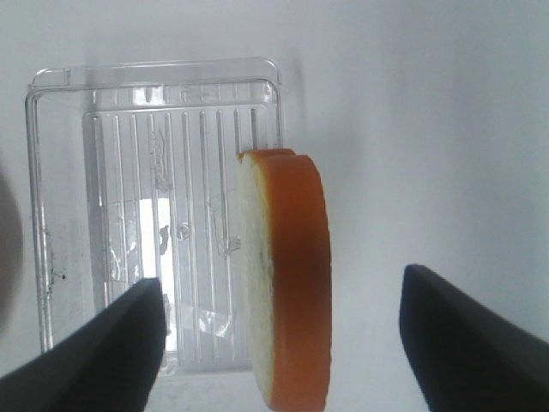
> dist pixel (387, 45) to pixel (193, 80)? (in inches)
4.9in
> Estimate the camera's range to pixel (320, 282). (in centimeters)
13.8cm
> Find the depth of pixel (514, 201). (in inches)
10.9in
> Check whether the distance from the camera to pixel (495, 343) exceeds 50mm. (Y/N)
Y
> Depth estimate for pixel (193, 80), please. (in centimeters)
26.9cm
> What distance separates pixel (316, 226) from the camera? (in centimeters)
14.2cm
